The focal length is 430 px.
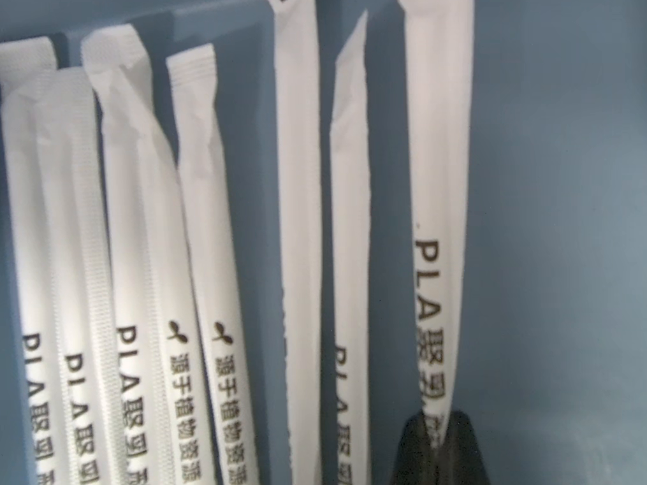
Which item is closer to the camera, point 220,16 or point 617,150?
point 617,150

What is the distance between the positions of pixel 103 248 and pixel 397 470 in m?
0.083

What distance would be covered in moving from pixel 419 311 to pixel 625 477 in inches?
2.32

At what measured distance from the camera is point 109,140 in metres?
0.115

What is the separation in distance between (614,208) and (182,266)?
0.325ft

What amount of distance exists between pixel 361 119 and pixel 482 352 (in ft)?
0.186

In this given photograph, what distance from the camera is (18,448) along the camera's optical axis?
0.439 feet

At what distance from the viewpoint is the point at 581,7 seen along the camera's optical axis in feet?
0.270

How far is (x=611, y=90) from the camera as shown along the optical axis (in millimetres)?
82

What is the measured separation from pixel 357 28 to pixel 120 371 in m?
0.093

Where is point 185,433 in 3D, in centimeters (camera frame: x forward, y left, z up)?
(11.2, 2.9, -3.9)

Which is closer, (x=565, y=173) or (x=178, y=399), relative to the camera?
(x=565, y=173)

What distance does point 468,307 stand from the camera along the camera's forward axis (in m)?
0.097

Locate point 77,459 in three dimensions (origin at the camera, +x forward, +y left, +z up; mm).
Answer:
(125, 55, -47)

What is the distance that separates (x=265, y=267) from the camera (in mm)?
111

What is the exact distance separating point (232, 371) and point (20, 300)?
2.25 inches

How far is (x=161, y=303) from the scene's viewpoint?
0.366 feet

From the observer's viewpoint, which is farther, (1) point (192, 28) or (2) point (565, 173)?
(1) point (192, 28)

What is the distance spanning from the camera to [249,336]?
0.114 m

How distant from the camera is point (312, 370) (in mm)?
102

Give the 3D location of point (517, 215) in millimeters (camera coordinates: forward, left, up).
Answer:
(91, -44, 6)
